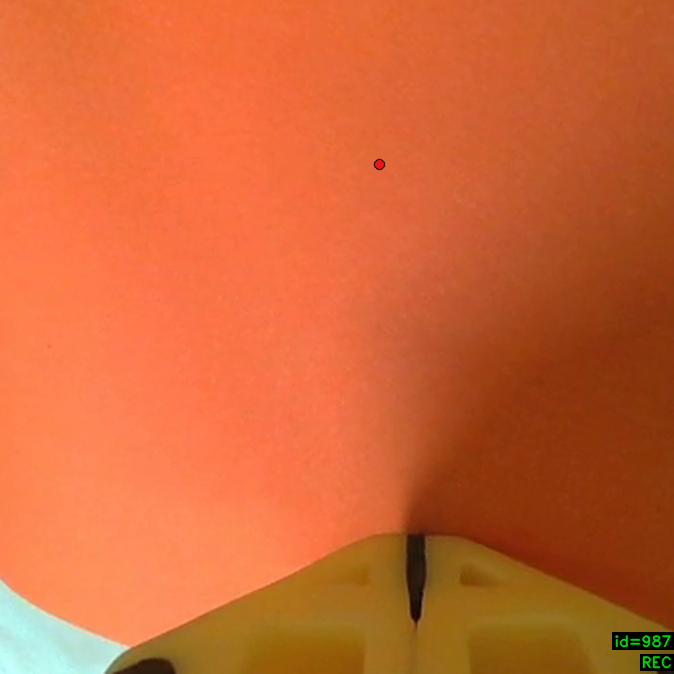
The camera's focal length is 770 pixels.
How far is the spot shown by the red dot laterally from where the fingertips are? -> left 4 millimeters
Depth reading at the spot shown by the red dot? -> 79 millimeters
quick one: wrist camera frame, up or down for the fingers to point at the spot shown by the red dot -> up
